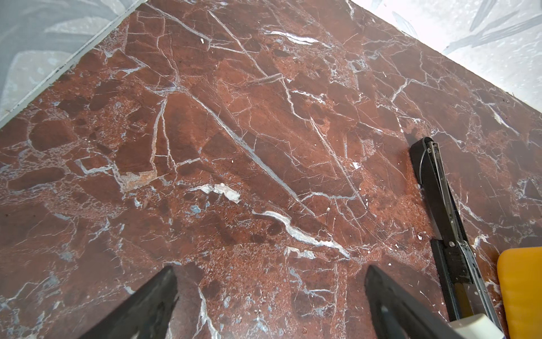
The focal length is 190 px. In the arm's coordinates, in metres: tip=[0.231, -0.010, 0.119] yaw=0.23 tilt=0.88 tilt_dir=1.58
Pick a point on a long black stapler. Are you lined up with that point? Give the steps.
Long black stapler: at (467, 299)
Where the gripper would land if lowered straight down: (240, 264)
Offset right in the picture ≈ 0.267 m
Offset up in the picture ≈ -0.041 m
Picture right, in the arm's axes = (cos(yaw), sin(yaw)) = (cos(0.23), sin(0.23)) = (0.974, 0.228)
Picture up, in the arm's axes = (-sin(yaw), cos(yaw)) = (-0.228, 0.974)
Move = offset right × picture right + offset up × picture up = 0.267 × (0.974, 0.228) + (-0.041) × (-0.228, 0.974) = (0.269, 0.021) m
Target = tip + move = (0.231, -0.010) + (0.269, 0.021) = (0.500, 0.011) m
Length of the move = √(0.269² + 0.021²) = 0.270 m
Lined up (within 0.02 m)? 0.270 ≥ 0.02, so no
